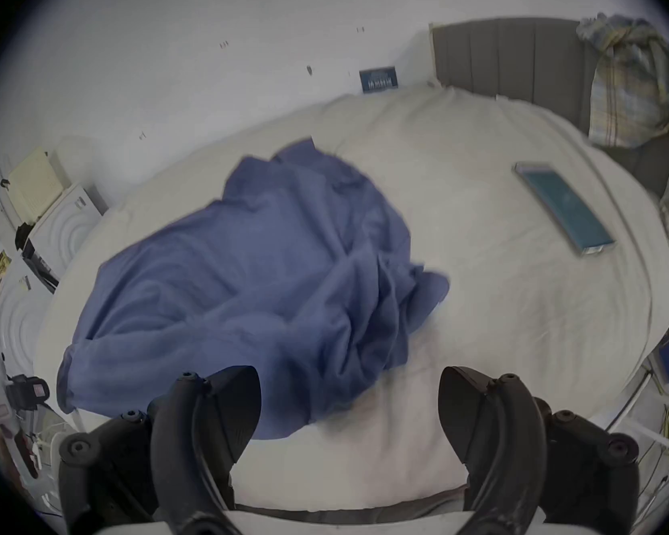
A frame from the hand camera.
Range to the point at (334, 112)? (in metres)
about 0.609 m
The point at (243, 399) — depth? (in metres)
about 0.103 m
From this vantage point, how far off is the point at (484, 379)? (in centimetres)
about 8.8 cm
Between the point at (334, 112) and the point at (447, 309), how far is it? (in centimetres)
about 69.4 cm
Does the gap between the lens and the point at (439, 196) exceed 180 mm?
yes
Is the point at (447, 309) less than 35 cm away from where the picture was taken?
yes
